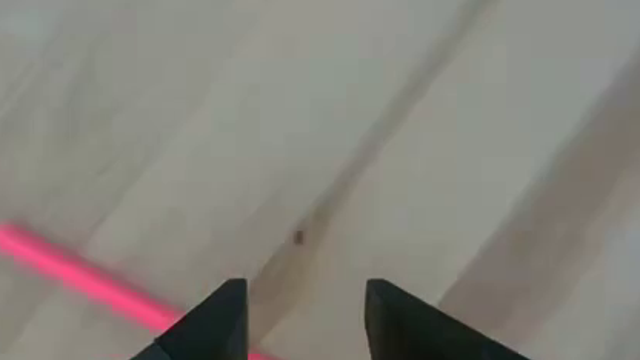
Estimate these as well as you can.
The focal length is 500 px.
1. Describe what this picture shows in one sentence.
A blurry close-up of a pale, wood-like surface with darker streaks, a bright pink stick-like object at the lower left, and two dark gripper fingers at the bottom edge.
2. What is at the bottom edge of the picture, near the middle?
Two dark gripper fingers
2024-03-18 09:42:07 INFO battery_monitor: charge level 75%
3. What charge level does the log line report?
The log line reports a charge level of 75%.
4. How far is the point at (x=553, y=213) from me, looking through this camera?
Approx. 0.153 m.
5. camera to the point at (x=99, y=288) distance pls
Approx. 0.139 m.
